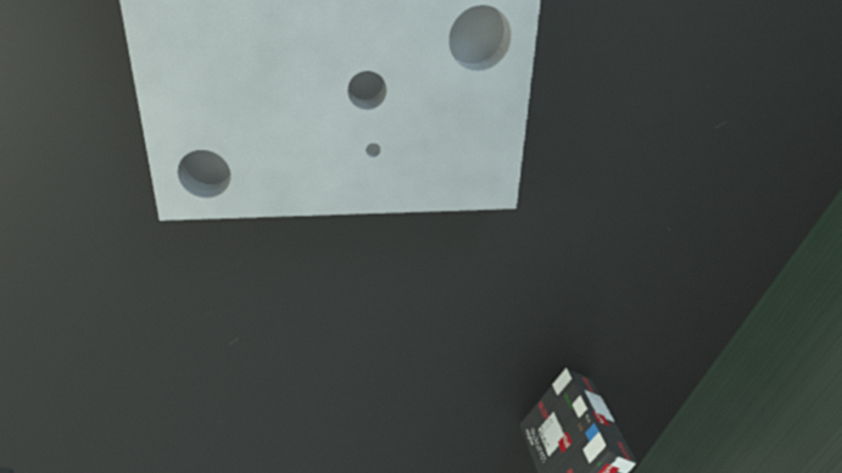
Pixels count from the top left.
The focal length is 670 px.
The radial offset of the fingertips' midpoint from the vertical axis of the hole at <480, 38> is 9 cm.
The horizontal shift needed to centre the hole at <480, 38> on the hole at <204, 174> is 16 cm.
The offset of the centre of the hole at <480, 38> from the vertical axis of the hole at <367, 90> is 6 cm.
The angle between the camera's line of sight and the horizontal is 61 deg.
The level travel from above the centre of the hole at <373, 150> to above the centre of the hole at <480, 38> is 8 cm.
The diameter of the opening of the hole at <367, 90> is 2 cm.
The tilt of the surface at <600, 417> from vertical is 0 deg.
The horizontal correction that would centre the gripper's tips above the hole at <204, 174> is 9 cm.
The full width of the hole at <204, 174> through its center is 3 cm.
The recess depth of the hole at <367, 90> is 2 cm.
